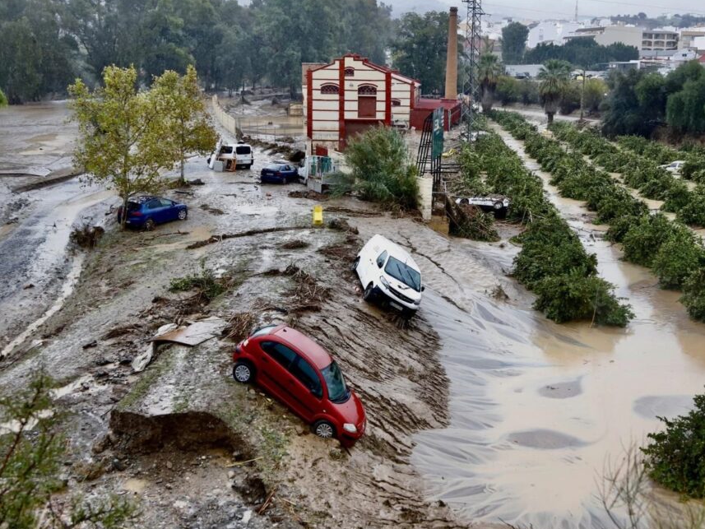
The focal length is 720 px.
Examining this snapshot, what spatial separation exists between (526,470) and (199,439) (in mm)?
6037

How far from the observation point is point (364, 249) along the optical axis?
20951 millimetres

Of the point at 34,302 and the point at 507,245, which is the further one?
the point at 507,245

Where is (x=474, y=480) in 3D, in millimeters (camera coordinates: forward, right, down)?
(12640, 2142, 3791)

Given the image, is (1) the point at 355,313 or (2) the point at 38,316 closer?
(1) the point at 355,313

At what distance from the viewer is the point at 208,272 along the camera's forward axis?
20.2 m

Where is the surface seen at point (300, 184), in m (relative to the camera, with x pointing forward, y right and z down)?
(37.77, -2.71, -4.18)

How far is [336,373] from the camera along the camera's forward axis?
12197 mm

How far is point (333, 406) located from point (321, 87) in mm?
38515

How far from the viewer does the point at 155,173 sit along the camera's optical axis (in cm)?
2923

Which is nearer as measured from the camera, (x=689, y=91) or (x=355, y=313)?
(x=355, y=313)

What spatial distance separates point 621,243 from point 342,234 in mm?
15027

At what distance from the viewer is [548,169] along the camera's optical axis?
187ft

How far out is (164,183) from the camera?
99.8 ft

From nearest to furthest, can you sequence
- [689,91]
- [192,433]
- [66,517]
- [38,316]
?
[66,517]
[192,433]
[38,316]
[689,91]

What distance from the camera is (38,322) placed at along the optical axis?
20873mm

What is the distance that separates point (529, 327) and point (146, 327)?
11.3 metres

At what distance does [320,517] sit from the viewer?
9.85m

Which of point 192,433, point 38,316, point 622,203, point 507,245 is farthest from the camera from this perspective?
point 622,203

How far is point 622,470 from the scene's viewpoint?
13547 millimetres

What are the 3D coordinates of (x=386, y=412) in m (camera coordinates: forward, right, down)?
(13.99, 0.66, 2.88)

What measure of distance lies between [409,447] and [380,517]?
116 inches

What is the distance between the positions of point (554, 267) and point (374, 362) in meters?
11.1
